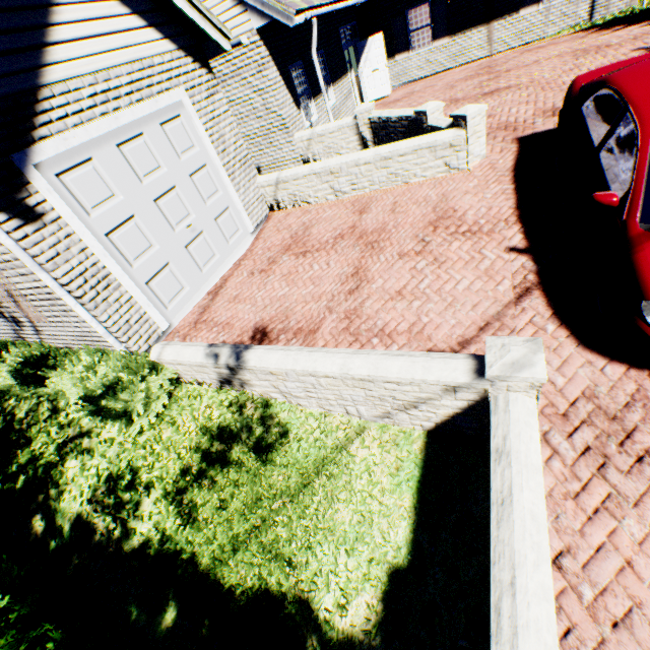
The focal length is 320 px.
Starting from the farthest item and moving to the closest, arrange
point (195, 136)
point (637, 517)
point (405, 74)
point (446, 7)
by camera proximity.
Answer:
point (405, 74)
point (446, 7)
point (195, 136)
point (637, 517)

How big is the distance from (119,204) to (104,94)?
157 centimetres

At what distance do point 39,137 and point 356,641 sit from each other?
674 centimetres

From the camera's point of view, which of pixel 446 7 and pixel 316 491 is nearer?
pixel 316 491

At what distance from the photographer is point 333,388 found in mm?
3992

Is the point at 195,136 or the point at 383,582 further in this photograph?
the point at 195,136

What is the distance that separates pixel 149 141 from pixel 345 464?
19.9 ft

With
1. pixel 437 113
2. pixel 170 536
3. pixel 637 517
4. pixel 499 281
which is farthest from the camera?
pixel 437 113

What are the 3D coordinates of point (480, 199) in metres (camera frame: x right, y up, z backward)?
(2.78, 2.24, -5.79)

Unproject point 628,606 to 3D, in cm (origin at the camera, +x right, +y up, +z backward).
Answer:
(243, -226, -261)

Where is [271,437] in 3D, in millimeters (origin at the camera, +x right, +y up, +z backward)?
(-733, -1543, -4469)

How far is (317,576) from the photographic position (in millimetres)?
3396

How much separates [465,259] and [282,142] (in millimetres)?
7232

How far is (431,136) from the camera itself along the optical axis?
6.22 m

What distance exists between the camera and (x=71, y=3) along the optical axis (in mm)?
4477

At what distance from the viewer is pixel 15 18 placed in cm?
395

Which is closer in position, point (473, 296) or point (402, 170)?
point (473, 296)

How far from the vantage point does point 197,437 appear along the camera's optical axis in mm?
4598

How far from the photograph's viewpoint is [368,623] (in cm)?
307

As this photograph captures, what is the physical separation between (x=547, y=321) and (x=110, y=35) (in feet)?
24.8

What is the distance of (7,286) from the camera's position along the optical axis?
5.09 metres

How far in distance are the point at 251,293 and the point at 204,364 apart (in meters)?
2.31

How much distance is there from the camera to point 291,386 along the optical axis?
4.30m
